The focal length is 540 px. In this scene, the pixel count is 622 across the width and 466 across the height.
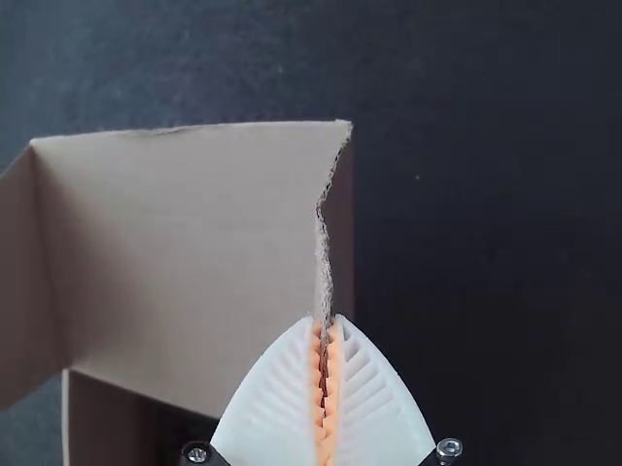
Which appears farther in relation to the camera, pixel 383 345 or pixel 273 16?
pixel 273 16

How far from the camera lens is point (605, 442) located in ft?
0.776

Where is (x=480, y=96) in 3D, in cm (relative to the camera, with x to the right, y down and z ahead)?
(9.5, -8.7, 29.1)

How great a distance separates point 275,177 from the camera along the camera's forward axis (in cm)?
18.2

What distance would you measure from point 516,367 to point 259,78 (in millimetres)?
245

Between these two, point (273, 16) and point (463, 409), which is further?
point (273, 16)

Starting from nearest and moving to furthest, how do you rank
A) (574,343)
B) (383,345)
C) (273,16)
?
(574,343) < (383,345) < (273,16)

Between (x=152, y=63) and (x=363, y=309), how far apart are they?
0.255 metres

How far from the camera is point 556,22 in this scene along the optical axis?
278 mm

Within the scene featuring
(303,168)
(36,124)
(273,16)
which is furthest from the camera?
(36,124)

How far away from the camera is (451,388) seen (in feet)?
0.902

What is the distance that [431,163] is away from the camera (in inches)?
11.68

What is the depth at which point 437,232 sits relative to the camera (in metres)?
0.290

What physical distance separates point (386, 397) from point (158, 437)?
24.5cm

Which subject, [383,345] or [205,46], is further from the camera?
[205,46]

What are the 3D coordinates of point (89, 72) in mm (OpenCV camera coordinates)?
(-203, -154, 413)

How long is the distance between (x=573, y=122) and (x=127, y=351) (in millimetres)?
267

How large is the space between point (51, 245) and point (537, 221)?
0.253 meters

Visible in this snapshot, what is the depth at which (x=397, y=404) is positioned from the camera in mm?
117

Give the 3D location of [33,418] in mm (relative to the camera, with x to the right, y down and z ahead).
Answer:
(-255, 156, 389)

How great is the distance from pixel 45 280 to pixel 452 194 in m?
0.223

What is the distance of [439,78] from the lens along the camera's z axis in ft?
0.990

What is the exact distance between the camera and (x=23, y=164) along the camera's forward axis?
0.702 feet
